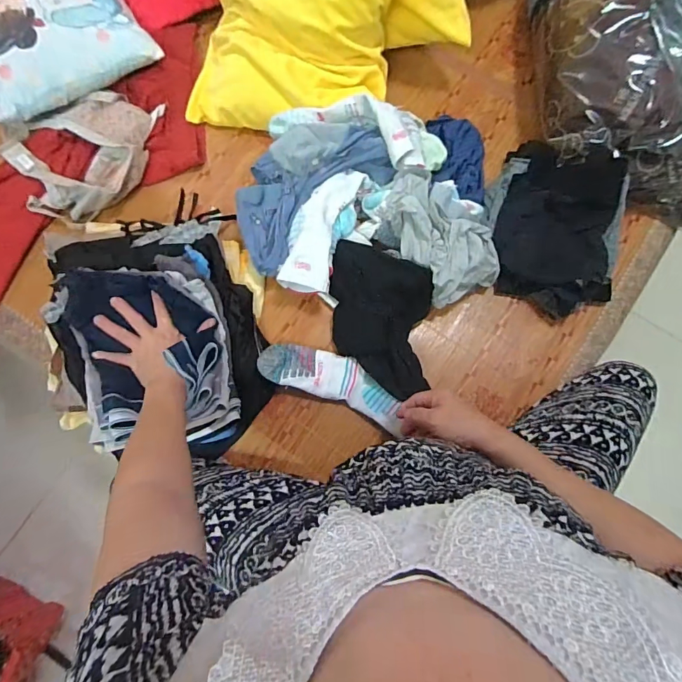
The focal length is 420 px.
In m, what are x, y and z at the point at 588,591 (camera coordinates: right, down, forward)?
(0.135, 0.137, 0.230)

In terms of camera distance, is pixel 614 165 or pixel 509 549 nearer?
pixel 509 549

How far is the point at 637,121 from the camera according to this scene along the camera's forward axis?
1.993 ft

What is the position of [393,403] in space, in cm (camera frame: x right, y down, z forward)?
(8.1, 9.6, 64.9)

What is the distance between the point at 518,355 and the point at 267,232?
1.493 feet

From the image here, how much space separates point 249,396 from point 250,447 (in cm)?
8.1

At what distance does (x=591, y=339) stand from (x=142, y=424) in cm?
70.0

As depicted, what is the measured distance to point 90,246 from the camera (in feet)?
2.150

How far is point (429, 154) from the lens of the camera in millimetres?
713

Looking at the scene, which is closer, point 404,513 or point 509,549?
point 509,549

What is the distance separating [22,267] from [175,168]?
311 millimetres

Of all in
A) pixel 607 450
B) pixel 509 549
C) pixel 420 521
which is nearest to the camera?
pixel 509 549

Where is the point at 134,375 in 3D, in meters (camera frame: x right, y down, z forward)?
(-0.305, 0.051, 0.620)

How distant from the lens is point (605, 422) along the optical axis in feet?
1.948

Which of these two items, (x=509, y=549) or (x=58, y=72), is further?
(x=58, y=72)

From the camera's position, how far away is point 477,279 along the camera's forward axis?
658 millimetres

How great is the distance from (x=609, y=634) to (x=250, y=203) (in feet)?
2.196

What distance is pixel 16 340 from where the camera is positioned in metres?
0.709

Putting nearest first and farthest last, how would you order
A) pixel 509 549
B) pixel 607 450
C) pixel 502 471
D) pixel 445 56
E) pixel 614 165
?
pixel 509 549 → pixel 502 471 → pixel 607 450 → pixel 614 165 → pixel 445 56

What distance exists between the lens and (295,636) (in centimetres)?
23.6

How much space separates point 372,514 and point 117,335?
0.486 m

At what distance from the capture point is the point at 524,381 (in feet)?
2.267

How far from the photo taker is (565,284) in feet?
2.208
